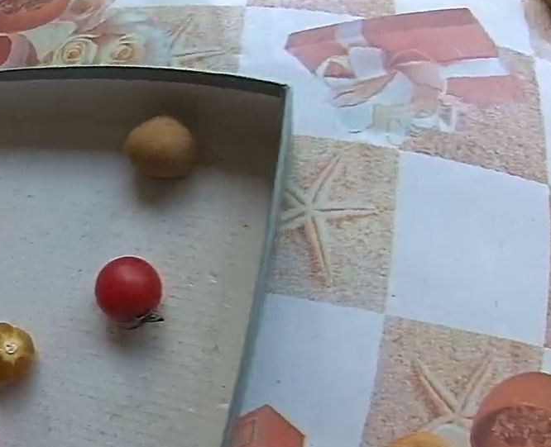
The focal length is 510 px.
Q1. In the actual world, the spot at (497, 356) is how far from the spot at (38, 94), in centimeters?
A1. Looks like 20.2 centimeters.

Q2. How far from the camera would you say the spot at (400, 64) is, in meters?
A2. The spot at (400, 64) sits about 0.206 meters away.

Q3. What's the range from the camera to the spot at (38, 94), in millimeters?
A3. 188 millimeters, roughly.

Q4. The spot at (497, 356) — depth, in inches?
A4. 6.7 inches from the camera.

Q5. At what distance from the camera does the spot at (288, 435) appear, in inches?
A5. Estimated at 6.5 inches.

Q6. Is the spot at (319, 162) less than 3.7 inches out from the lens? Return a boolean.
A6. False

